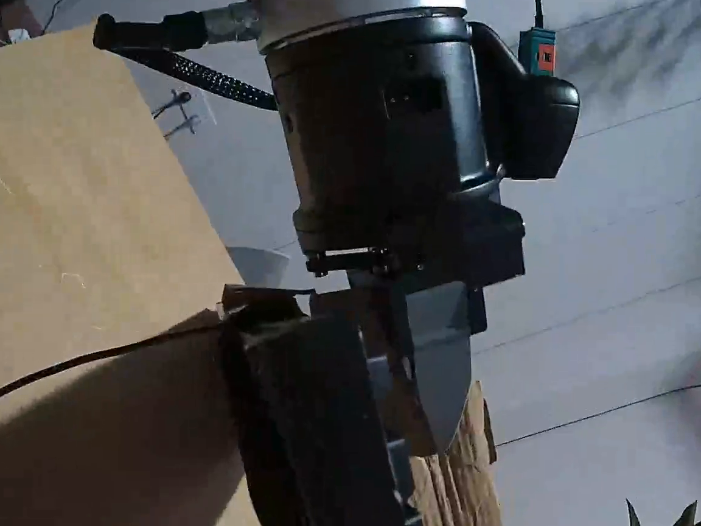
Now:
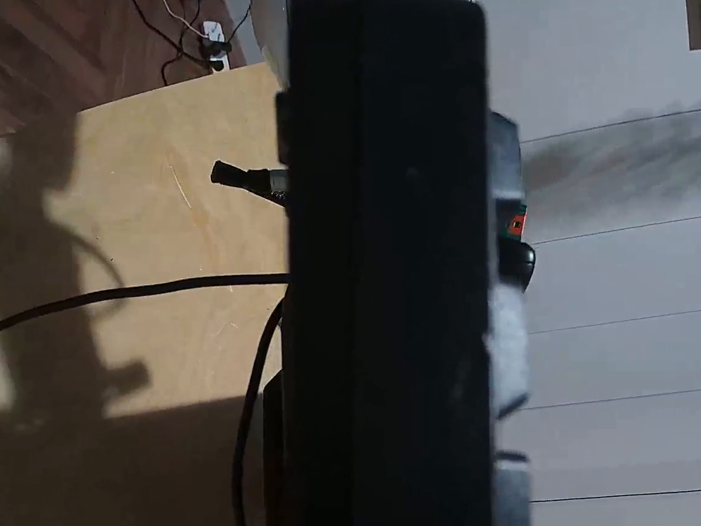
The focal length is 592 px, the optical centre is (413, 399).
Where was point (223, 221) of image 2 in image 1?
[59, 207]
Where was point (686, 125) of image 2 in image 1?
hidden
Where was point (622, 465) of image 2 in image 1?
[533, 403]
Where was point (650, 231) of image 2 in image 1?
hidden
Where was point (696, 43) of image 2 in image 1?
out of view
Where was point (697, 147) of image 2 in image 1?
hidden
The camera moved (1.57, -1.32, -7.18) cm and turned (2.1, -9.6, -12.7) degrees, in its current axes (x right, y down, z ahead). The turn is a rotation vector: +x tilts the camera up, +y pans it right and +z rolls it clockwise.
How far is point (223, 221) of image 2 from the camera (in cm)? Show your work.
In image 1: (59, 207)
Lens distortion: too large to triangulate
Depth ≈ 54.7 cm
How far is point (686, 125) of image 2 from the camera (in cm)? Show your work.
In image 1: hidden, so can't triangulate
Depth ≈ 199.4 cm
